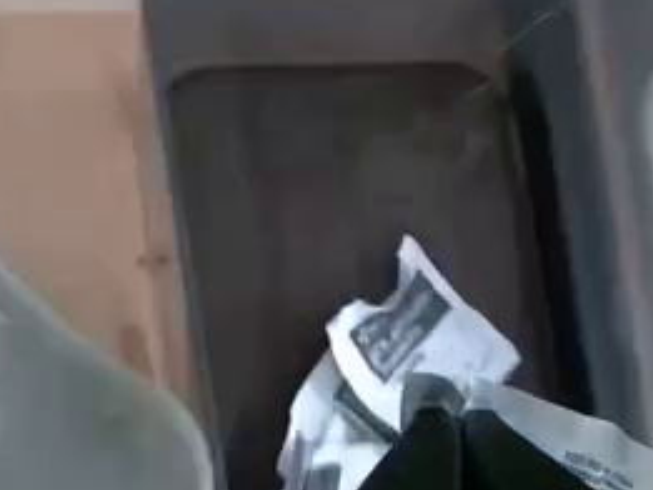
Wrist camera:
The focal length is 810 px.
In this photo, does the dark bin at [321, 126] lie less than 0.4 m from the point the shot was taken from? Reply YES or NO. YES
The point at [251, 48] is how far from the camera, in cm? 24.6
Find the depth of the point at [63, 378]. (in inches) 8.5
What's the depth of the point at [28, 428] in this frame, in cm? 21.2
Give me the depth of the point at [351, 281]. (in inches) 9.8
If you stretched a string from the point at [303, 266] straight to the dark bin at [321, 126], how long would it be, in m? 0.044
